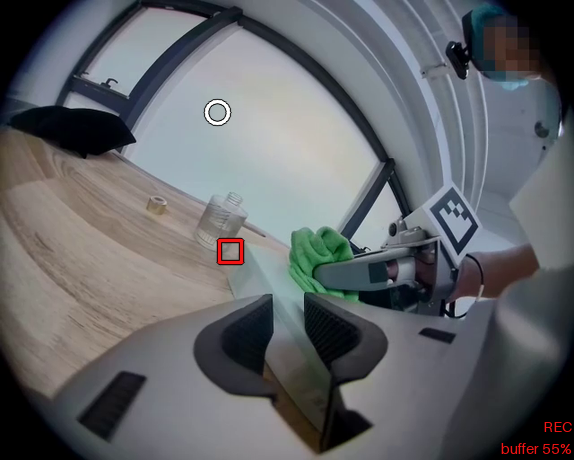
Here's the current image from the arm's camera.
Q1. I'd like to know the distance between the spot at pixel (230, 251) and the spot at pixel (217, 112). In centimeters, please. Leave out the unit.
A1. 77.2

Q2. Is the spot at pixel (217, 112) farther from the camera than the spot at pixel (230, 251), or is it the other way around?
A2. spot at pixel (217, 112)

